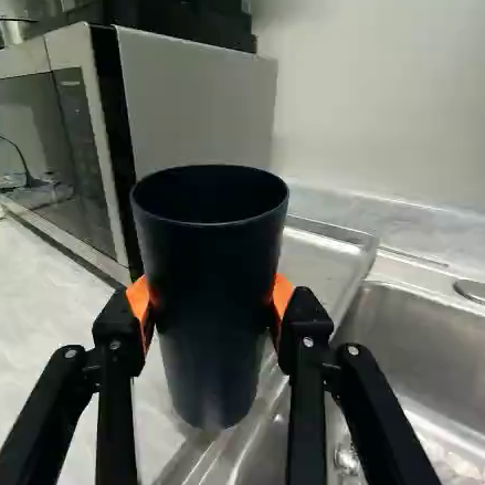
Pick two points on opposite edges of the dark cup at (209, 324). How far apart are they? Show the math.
True size ≈ 17.6 cm
Opposite edges: (209, 165), (209, 429)
Size in pixels = 429 - 165 = 264 px
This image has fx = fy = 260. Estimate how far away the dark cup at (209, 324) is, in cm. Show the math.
Distance = focal length × true size / size in pixels = 260 × 17.6 / 264 = 17.3 cm
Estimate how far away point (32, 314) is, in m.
0.354
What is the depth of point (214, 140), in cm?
39.7
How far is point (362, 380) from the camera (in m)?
0.105
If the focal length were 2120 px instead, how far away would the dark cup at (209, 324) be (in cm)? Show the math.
Distance = focal length × true size / size in pixels = 2120 × 17.6 / 264 = 141.3 cm
